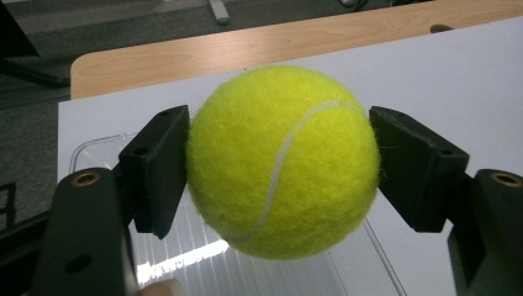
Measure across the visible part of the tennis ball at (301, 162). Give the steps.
Physical span ~ 6.5 cm
Edge pixels: (188, 162), (378, 162)
Span in the image = 378 - 188 = 190 px
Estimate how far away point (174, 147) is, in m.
0.091
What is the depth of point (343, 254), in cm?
21.8
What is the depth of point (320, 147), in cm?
7.8
